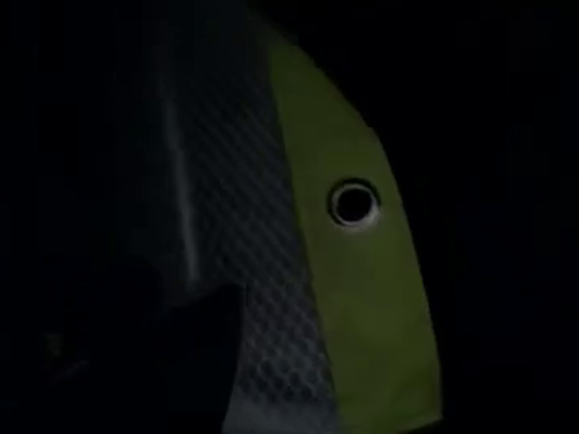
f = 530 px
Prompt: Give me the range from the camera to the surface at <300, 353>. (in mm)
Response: 109 mm

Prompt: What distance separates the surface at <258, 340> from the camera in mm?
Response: 109 mm

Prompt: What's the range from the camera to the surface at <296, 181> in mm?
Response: 112 mm

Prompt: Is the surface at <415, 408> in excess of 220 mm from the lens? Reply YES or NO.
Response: NO

